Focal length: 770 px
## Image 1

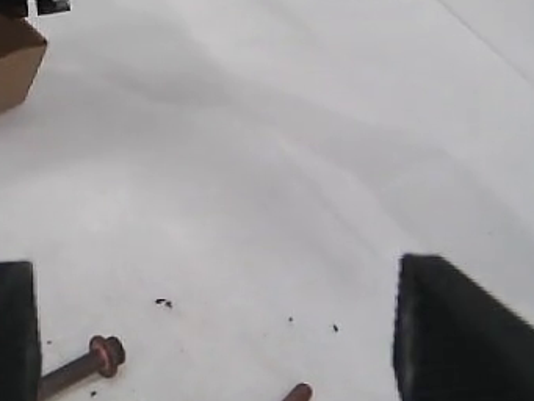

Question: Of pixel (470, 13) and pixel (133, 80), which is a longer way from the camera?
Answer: pixel (470, 13)

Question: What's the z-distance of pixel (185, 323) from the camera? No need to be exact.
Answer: about 42 cm

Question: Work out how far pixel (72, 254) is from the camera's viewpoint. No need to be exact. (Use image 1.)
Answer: about 41 cm

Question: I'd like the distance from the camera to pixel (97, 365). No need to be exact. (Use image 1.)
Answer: about 37 cm

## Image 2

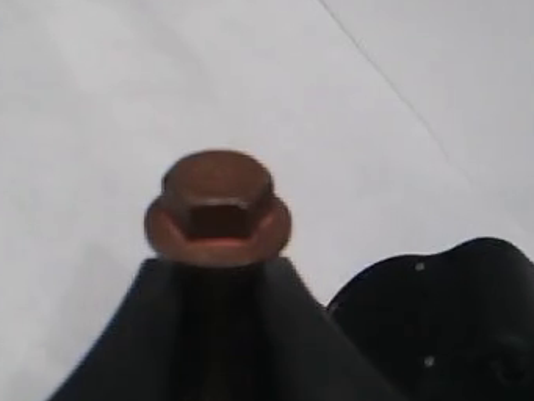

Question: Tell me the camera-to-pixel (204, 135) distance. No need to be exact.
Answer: about 61 cm

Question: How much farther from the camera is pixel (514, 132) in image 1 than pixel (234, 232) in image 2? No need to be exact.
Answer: 65 cm

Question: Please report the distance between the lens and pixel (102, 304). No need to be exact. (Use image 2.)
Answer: about 47 cm

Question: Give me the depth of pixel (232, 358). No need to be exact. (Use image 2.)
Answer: about 11 cm

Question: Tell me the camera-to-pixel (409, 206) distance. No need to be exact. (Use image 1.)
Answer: about 59 cm

